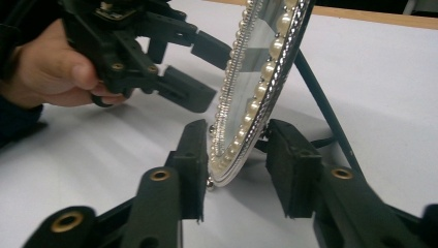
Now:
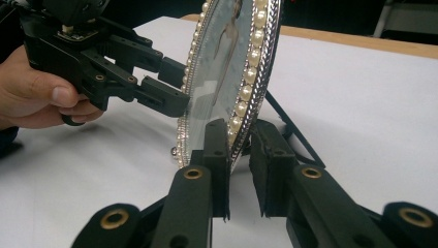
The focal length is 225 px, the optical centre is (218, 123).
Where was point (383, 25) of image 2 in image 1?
[413, 5]
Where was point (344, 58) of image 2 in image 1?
[378, 37]
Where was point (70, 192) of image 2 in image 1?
[95, 172]
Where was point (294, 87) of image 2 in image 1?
[324, 68]
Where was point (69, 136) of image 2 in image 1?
[91, 117]
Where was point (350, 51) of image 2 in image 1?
[385, 30]
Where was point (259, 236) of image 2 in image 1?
[292, 221]
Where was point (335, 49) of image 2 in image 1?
[367, 28]
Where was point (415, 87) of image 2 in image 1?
out of view
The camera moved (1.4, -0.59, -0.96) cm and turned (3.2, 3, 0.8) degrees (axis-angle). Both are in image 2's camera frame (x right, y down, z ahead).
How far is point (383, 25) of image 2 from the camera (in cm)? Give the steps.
In image 1: (413, 5)
Lens distortion: small
With the camera's turn undone = (413, 5) rotated by (-3.2, -3, -0.8) degrees = (387, 23)
Shift in x = 387 - 383 = 4 px, too small to triangulate
Estimated depth ~ 132.2 cm
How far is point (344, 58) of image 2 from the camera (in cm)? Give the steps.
In image 1: (378, 37)
Lens distortion: small
With the camera's turn undone = (378, 37) rotated by (-3.2, -3, -0.8) degrees = (357, 52)
Shift in x = 357 - 344 = 13 px
Pixels from centre = 357 - 218 = 139 px
Depth = (focal length * move right - pixels from centre * move ahead) / shift = (225 * 1.4 - 139 * (-0.96)) / 13 = (315 - (-133.44)) / 13 = 448.44 / 13 = 34.5 cm
